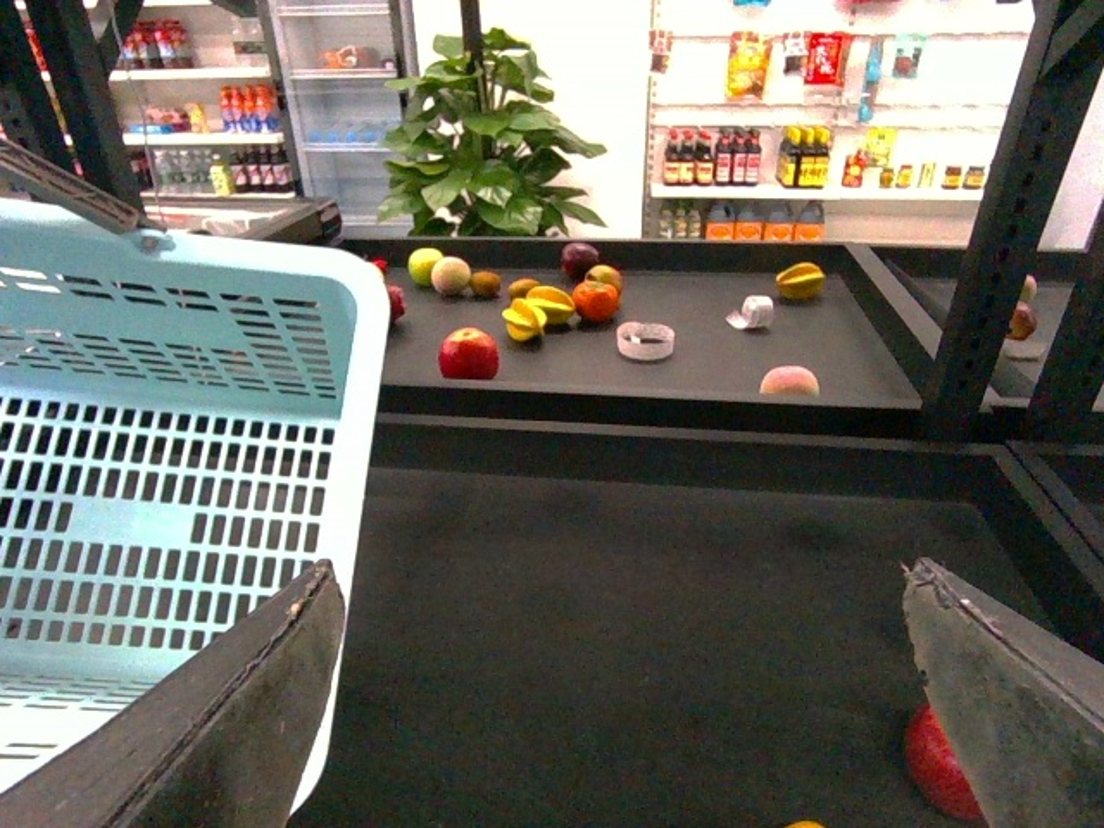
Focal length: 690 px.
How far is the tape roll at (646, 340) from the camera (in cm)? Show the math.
Physical size ≈ 9.6 cm
Edge pixels: (617, 340), (674, 345)
Size in the image = sqrt((674 - 617)^2 + (345 - 340)^2) = 57 px
Depth = focal length * physical size / size in the image = 690 * 9.6 / 57 = 116.2 cm
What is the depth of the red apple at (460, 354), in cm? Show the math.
Physical size ≈ 9.3 cm
Edge pixels: (439, 354), (499, 354)
Size in the image = 499 - 439 = 60 px
Depth = focal length * physical size / size in the image = 690 * 9.3 / 60 = 107.0 cm
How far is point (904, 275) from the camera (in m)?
1.395
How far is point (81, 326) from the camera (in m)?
0.411
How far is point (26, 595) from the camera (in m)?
0.473
